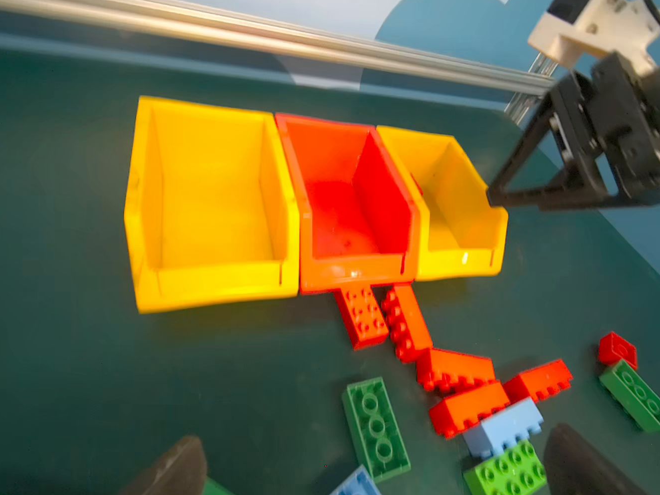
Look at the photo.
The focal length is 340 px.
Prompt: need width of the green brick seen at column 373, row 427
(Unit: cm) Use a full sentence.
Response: Side to side, the width of the green brick seen at column 373, row 427 is about 3.6 cm.

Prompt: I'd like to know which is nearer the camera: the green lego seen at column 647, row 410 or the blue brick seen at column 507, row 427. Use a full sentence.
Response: Between the green lego seen at column 647, row 410 and the blue brick seen at column 507, row 427, the one more in the foreground is the blue brick.

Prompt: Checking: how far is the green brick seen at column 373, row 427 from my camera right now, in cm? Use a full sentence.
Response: Along the camera's viewing axis, the green brick seen at column 373, row 427 is 26.0 cm out.

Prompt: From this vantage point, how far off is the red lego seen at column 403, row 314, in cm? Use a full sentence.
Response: Measured from the camera, the red lego seen at column 403, row 314 is 30.9 cm away.

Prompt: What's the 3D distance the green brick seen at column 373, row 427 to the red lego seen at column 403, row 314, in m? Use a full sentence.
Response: As the crow flies, the green brick seen at column 373, row 427 to the red lego seen at column 403, row 314 is 0.092 m.

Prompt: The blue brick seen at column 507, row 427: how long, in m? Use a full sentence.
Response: At its longest, the blue brick seen at column 507, row 427 measures roughly 0.071 m.

